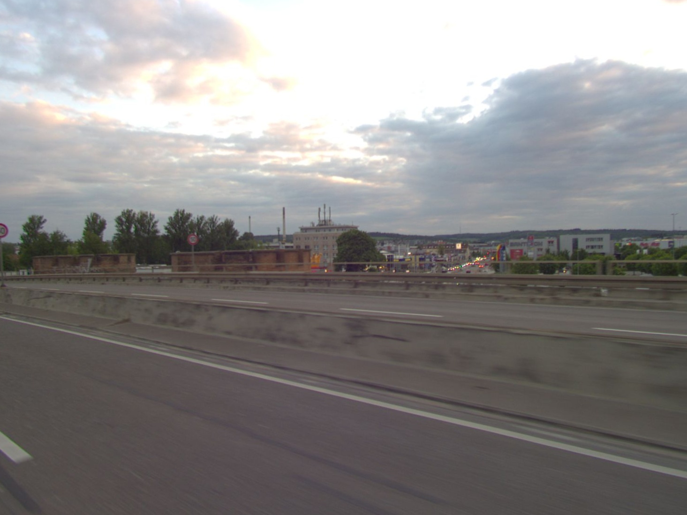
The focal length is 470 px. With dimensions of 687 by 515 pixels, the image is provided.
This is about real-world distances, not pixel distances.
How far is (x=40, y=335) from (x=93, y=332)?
1.05 meters

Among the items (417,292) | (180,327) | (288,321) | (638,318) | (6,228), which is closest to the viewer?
(288,321)

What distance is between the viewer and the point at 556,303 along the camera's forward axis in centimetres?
1316

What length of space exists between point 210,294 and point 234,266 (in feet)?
9.86

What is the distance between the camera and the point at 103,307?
1175 cm

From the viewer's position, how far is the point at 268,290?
2072cm

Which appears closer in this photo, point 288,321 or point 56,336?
point 288,321

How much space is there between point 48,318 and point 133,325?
4.26 meters

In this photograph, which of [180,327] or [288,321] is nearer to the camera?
[288,321]

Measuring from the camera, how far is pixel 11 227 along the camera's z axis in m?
18.7

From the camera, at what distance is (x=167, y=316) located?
971 centimetres

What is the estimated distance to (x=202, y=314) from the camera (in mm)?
8945

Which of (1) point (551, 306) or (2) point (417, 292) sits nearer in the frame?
(1) point (551, 306)

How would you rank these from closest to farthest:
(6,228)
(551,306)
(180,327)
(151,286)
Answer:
(180,327) < (551,306) < (6,228) < (151,286)

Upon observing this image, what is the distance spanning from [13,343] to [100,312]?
2.88 meters

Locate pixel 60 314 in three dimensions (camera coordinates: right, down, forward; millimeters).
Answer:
(-8336, 1620, 13353)

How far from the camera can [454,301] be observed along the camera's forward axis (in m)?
14.8

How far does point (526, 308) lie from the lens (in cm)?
1258

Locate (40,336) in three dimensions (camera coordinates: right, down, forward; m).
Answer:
(-6.48, 1.64, 9.67)

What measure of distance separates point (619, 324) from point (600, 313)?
203 cm

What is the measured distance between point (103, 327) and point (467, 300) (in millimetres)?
10344

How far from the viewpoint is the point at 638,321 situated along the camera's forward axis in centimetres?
967

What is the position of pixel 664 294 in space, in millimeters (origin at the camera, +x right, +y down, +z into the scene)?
(8122, 929, 12303)
